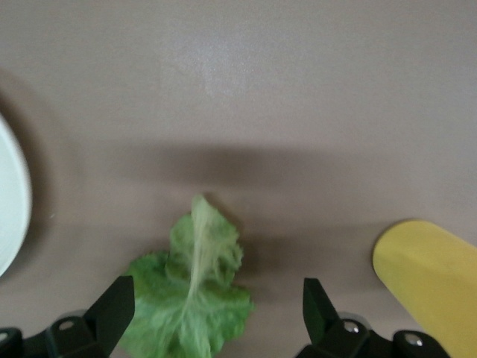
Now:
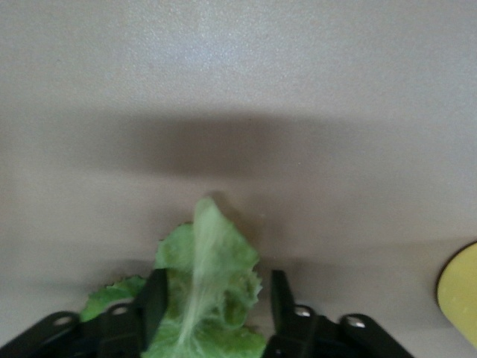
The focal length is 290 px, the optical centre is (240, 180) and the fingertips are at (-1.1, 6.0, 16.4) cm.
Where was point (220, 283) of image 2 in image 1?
[213, 251]
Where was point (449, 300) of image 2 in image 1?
[379, 266]
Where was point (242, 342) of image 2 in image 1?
[233, 295]
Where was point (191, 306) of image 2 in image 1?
[194, 268]
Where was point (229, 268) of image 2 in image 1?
[218, 241]
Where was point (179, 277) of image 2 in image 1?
[186, 250]
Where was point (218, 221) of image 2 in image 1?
[207, 209]
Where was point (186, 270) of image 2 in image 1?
[190, 244]
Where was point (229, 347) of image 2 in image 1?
[224, 297]
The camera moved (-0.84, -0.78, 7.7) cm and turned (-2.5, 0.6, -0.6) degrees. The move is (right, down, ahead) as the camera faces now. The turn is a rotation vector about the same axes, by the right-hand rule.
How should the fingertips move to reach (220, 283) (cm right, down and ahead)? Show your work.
Same point in image 1: (213, 251)
Lens distortion: small
With the camera's turn undone = (213, 251) rotated by (2.5, -0.6, 0.6) degrees = (210, 237)
Parallax in y = 237 - 283 = -46 px
Pixels from centre = 237 - 180 = 57 px
Depth = (focal length * move down - pixels from centre * move ahead) / parallax = (290 * (-0.78) - 57 * 7.7) / (-46) = (-226.2 - 438.9) / (-46) = -665.1 / (-46) = 14.5 cm
Right of the camera = (x - centre x) * depth / focal length = (220 - 240) * 14.5 / 290 = -1.0 cm
Down from the camera = (y - centre y) * depth / focal length = (283 - 180) * 14.5 / 290 = 5.2 cm
Offset = (right, down, depth) - fingertips = (-1.0, 5.2, 14.5) - (-1.1, 6.0, 16.4) = (0.1, -0.8, -1.9) cm
Between the fingers? yes
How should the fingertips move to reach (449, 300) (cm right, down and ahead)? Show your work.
Same point in image 1: (379, 266)
Lens distortion: small
With the camera's turn undone = (379, 266) rotated by (2.5, -0.6, 0.6) degrees = (373, 253)
Parallax in x = 373 - 449 = -76 px
Pixels from centre = 373 - 240 = 133 px
Depth = (focal length * move right - pixels from centre * move ahead) / parallax = (290 * (-0.84) - 133 * 7.7) / (-76) = (-243.6 - 1024.1) / (-76) = -1267.7 / (-76) = 16.7 cm
Right of the camera ≈ 12.2 cm
Down from the camera ≈ 7.0 cm
Offset = (right, down, depth) - fingertips = (12.2, 7.0, 16.7) - (-1.1, 6.0, 16.4) = (13.3, 1.0, 0.3) cm
Between the fingers? no
